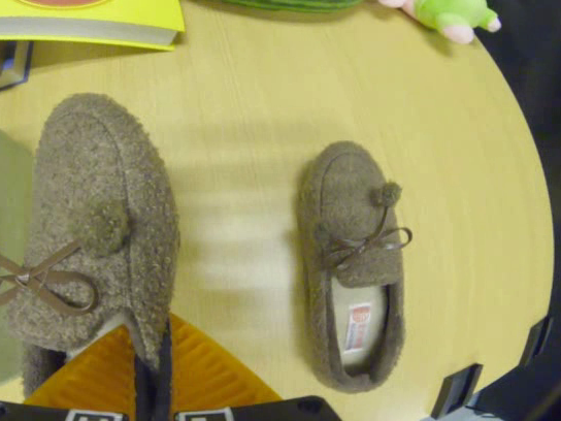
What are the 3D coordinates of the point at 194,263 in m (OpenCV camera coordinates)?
(-0.074, 0.054, 0.285)

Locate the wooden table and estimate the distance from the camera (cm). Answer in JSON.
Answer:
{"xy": [242, 89], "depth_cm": 32.8}

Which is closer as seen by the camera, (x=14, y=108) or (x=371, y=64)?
(x=14, y=108)

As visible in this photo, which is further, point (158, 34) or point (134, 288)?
point (158, 34)

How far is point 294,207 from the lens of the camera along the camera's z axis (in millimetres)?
312

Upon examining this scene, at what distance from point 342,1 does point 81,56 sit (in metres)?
0.333

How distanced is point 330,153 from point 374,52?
215 millimetres

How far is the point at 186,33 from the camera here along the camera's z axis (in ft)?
1.088

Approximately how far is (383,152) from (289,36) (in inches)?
7.48

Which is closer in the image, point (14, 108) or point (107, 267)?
point (107, 267)

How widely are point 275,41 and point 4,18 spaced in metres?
0.303

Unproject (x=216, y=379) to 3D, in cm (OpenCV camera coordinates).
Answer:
(-1.5, 6.2, 9.2)

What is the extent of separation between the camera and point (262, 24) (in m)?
0.354

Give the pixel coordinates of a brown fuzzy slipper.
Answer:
[98, 202]

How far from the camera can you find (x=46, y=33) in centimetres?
22.3

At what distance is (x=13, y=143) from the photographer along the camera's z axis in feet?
0.723

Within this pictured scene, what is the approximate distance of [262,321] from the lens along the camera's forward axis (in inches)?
11.29

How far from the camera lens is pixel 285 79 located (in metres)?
0.341

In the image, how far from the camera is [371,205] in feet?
0.865
